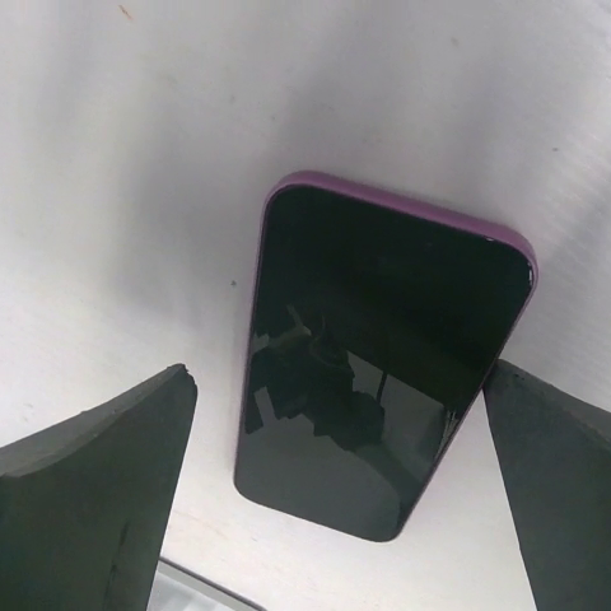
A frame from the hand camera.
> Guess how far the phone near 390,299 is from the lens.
about 138 millimetres
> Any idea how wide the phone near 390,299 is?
about 72 millimetres
